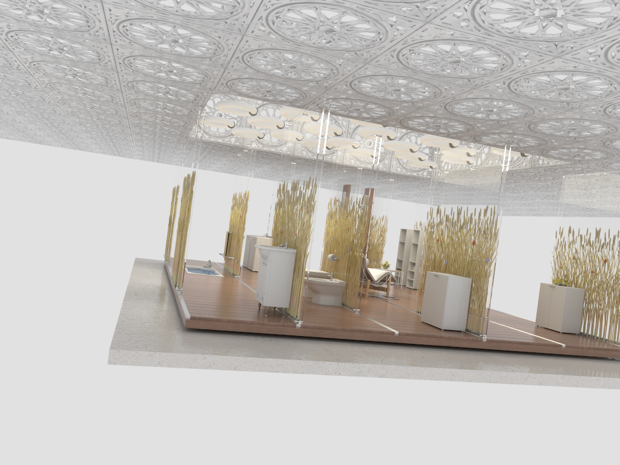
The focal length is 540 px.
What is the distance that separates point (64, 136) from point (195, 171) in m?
8.75

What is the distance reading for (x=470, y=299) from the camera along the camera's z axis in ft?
23.7

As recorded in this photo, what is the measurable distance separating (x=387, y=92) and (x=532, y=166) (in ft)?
16.8

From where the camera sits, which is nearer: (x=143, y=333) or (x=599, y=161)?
(x=143, y=333)

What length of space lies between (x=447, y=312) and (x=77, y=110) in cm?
772

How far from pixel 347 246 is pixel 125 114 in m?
4.97

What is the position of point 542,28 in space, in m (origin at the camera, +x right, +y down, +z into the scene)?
(1.73, -1.52, 3.99)

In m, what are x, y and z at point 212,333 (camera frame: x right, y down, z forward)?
(-1.06, 1.10, 5.87)

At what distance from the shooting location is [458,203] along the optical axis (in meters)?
7.78

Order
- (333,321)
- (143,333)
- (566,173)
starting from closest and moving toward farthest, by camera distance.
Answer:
(143,333)
(333,321)
(566,173)

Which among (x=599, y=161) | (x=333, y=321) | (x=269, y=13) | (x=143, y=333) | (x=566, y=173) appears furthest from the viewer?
(x=566, y=173)

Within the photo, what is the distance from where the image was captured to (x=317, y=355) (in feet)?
17.9

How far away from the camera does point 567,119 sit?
6401 millimetres

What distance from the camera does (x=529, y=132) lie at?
7.31 meters

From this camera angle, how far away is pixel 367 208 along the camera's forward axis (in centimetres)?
778

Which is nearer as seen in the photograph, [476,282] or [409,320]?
[476,282]

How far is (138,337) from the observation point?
523 centimetres

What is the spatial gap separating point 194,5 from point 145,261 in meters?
9.59

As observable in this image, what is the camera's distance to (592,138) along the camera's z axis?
7.17 metres

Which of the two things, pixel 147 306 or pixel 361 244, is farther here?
pixel 361 244

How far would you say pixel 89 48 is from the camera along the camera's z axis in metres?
6.03

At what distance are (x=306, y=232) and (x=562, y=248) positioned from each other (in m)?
5.25

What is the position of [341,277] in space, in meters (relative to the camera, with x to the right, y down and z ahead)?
(0.50, 0.71, 8.41)
